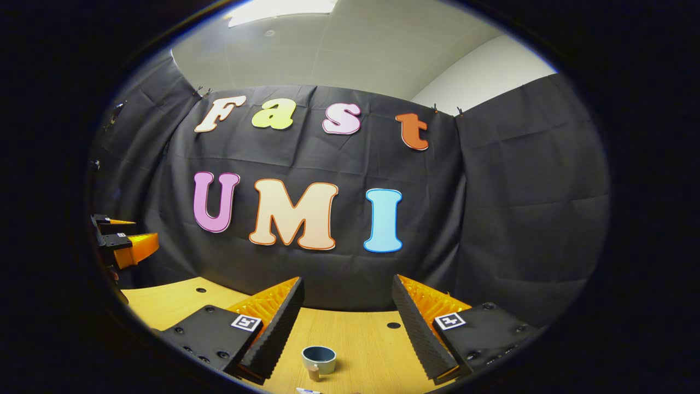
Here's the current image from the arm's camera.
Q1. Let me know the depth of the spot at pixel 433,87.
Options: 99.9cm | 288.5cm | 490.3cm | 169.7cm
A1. 169.7cm

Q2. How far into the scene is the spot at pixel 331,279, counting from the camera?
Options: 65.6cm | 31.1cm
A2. 65.6cm

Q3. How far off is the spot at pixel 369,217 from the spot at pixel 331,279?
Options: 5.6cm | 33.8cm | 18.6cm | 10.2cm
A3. 33.8cm

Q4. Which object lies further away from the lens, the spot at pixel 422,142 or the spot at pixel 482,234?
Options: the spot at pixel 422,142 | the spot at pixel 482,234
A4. the spot at pixel 422,142

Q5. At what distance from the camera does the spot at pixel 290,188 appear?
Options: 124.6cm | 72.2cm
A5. 72.2cm

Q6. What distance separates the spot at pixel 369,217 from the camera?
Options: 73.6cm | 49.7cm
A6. 73.6cm

